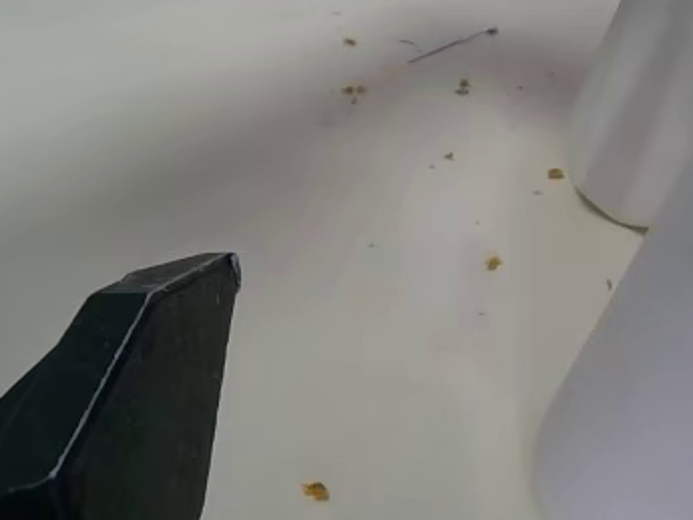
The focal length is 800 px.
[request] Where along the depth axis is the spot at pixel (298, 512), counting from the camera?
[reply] approximately 0.234 meters
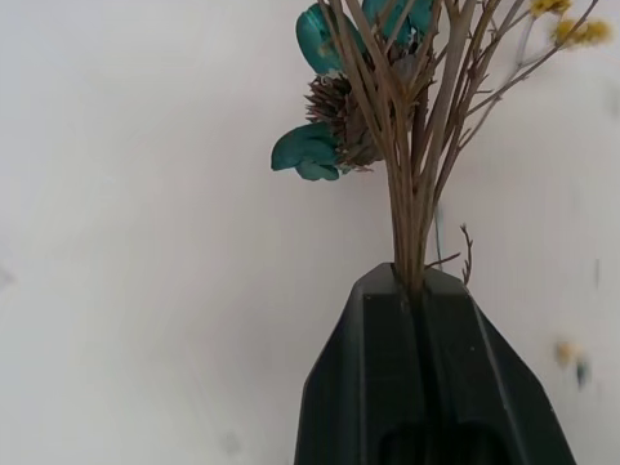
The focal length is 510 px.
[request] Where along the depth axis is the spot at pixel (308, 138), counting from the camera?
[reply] approximately 0.115 meters
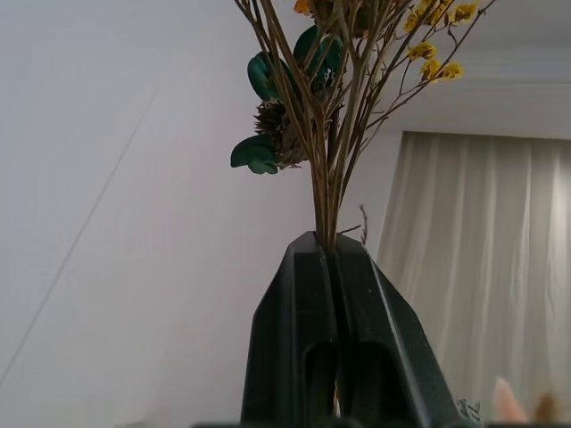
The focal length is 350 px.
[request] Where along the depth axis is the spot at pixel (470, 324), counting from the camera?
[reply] approximately 1.200 meters
